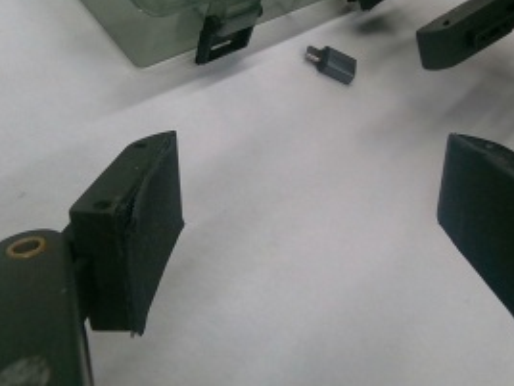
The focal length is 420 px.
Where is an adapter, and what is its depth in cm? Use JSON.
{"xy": [332, 62], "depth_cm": 21.0}
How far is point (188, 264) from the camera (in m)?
0.139
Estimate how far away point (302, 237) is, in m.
0.162
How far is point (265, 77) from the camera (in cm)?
19.7
